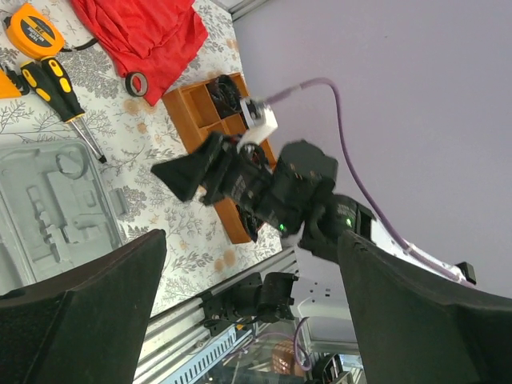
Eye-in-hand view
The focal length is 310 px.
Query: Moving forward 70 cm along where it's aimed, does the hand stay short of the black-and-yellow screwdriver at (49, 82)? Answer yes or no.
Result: No.
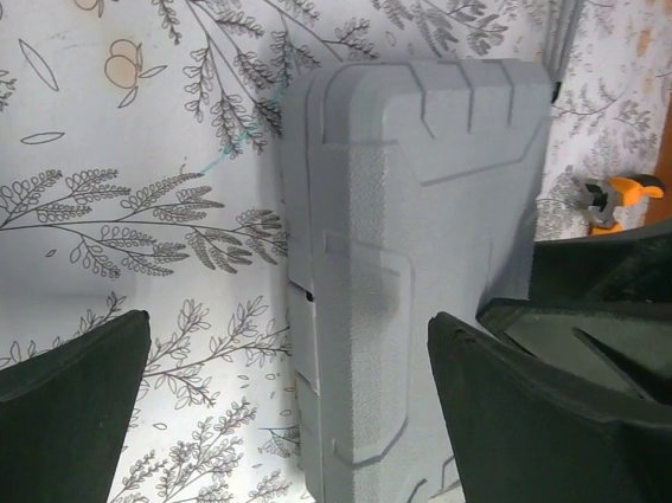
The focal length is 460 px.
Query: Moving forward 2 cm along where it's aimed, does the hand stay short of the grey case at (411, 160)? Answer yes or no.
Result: Yes.
